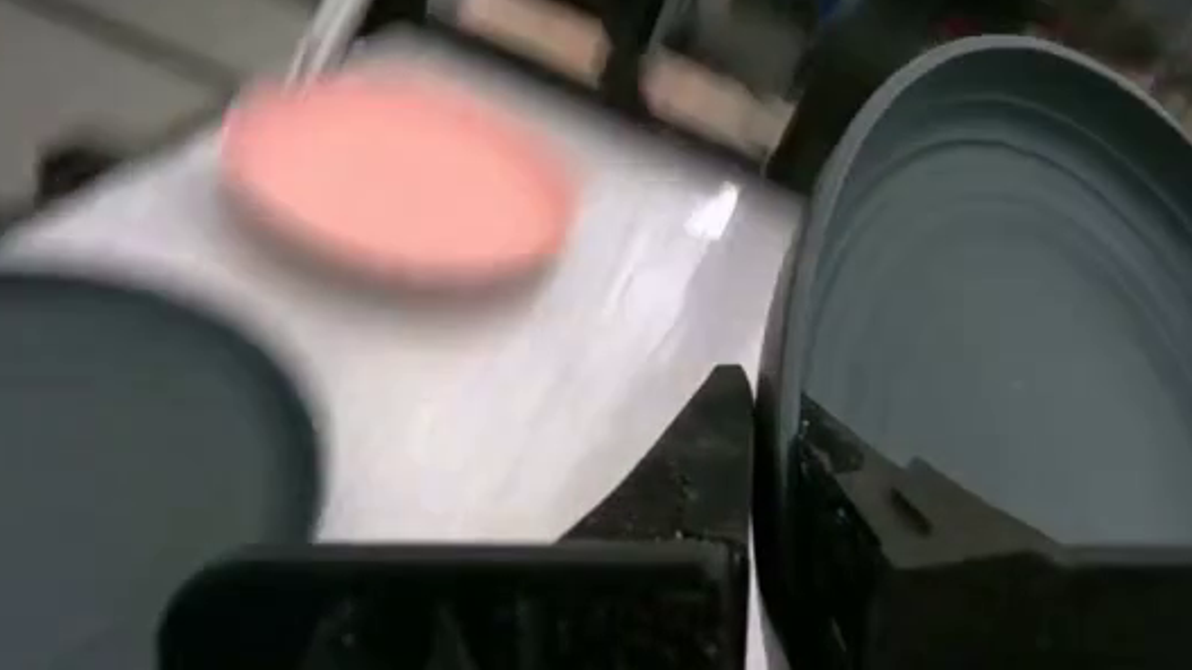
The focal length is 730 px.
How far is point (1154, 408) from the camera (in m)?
0.170
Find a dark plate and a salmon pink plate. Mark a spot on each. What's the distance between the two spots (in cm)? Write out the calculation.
Dark plate: pixel (134, 444), depth ≈ 27.3 cm
Salmon pink plate: pixel (399, 175), depth ≈ 45.9 cm
Offset across the image ≈ 12.8 cm
Depth offset = 45.9 − 27.3 = 18.6 cm
Straight-line distance = √(offset across the image² + depth offset²) = √(12.8² + 18.6²) = 22.6 cm
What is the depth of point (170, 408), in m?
0.285
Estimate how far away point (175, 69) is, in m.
1.865
